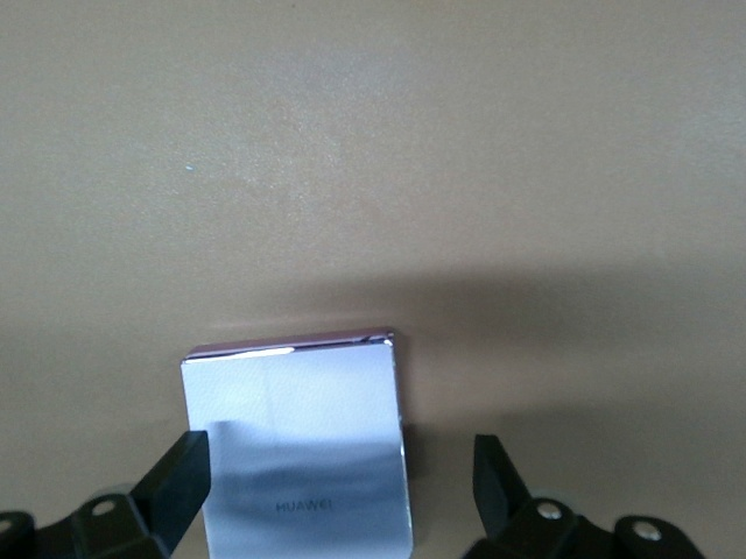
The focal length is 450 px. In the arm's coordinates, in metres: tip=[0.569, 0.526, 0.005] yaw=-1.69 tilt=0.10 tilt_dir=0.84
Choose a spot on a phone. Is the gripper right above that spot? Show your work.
Phone: at (297, 454)
Where the gripper would land: (346, 445)
Gap right in the image ≈ -0.016 m
Gap up in the image ≈ -0.001 m
Image right, in the arm's axes = (cos(yaw), sin(yaw)) = (cos(-1.69), sin(-1.69)) = (-0.119, -0.993)
Image up, in the arm's axes = (-sin(yaw), cos(yaw)) = (0.993, -0.119)
Move = gap right × image right + gap up × image up = -0.016 × (-0.119, -0.993) + (-0.001) × (0.993, -0.119) = (0.001, 0.016) m
Target = tip + move = (0.569, 0.526) + (0.001, 0.016) = (0.570, 0.542) m
Distance to move = √(0.001² + 0.016²) = 0.016 m
Lined up (within 0.02 m)? 0.016 < 0.02, so yes
